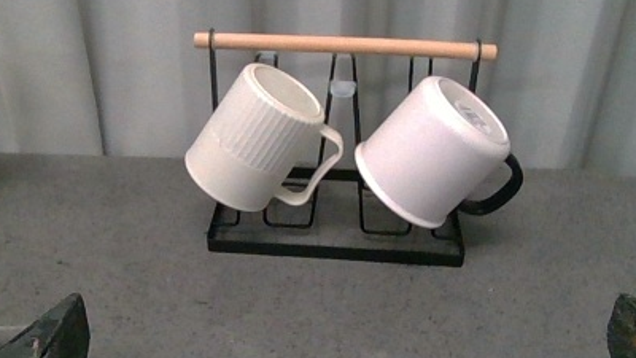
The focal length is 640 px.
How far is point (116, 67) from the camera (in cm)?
66.9
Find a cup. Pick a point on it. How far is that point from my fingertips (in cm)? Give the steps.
Where the fingertips would meet: at (334, 310), depth ≈ 10.0 cm
Cup: at (267, 121), depth ≈ 47.4 cm
Ahead = object depth - fingertip depth = 47.4 - 10.0 = 37.4 cm
Right of the fingertips ≈ -2.0 cm
Down from the fingertips ≈ -5.7 cm
Straight-line distance = sqrt(ahead^2 + right^2 + down^2) = sqrt(37.4^2 + (-2.0)^2 + (-5.7)^2) = 37.9 cm
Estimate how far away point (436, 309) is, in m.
0.500
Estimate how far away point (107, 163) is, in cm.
69.4
